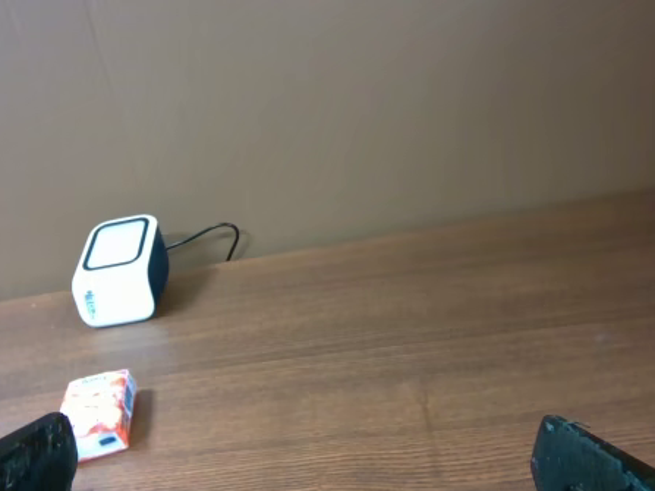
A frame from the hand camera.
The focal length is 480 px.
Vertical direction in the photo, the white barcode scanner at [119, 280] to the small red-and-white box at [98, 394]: down.
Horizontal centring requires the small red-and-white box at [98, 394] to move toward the right.
